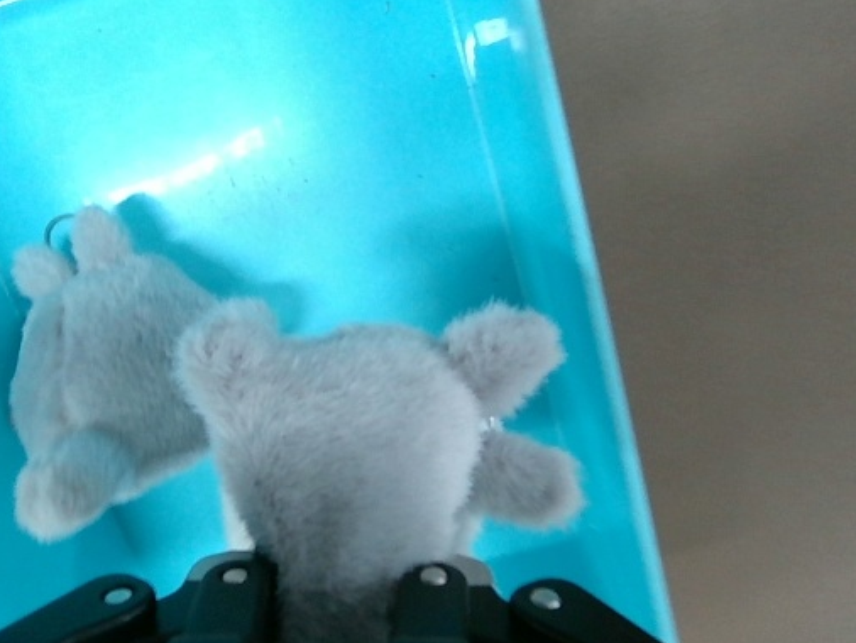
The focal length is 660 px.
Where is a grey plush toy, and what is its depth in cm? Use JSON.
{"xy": [105, 423], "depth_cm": 21.7}
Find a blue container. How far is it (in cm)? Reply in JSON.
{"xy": [315, 75], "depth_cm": 25.6}
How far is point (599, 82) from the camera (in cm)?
25.6
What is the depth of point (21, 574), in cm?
25.8
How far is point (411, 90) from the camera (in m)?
0.258
